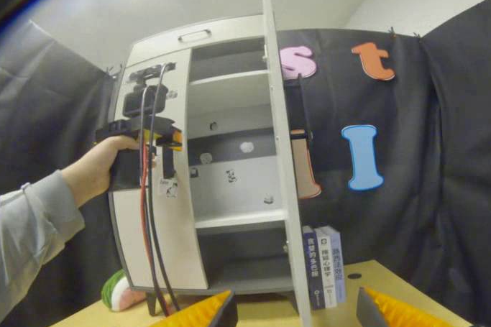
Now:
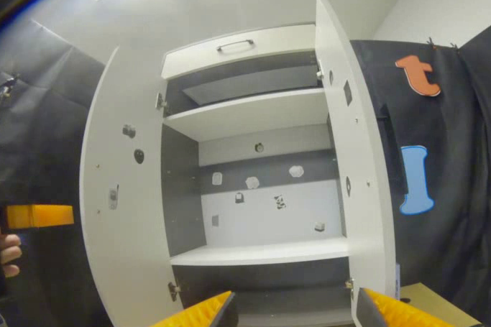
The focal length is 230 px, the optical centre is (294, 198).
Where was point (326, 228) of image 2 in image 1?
[274, 201]
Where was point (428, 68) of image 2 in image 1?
[384, 54]
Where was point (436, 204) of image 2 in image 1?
[386, 181]
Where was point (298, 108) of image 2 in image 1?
[249, 90]
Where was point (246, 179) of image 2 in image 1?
[200, 155]
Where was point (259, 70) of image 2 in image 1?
[214, 56]
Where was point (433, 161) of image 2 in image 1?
[384, 140]
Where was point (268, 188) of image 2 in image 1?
[220, 163]
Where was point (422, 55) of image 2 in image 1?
[380, 43]
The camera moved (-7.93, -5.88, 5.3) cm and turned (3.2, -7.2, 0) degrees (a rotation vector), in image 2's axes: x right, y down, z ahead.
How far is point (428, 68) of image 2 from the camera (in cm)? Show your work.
In image 1: (384, 54)
Lens distortion: too large to triangulate
Estimated depth ≈ 77.2 cm
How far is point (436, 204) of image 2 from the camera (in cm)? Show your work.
In image 1: (386, 181)
Lens distortion: too large to triangulate
Estimated depth ≈ 80.7 cm
